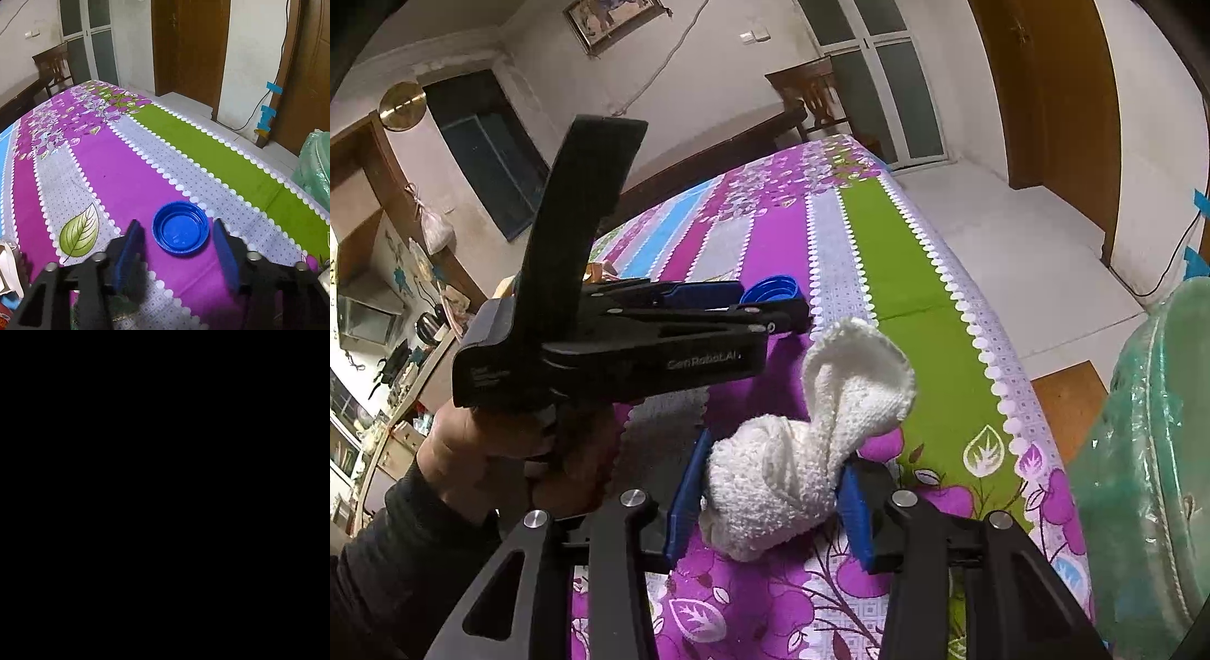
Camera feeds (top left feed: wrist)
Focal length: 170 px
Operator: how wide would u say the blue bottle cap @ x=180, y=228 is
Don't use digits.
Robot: Thirty-nine millimetres
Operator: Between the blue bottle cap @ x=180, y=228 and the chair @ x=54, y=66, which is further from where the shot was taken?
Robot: The chair
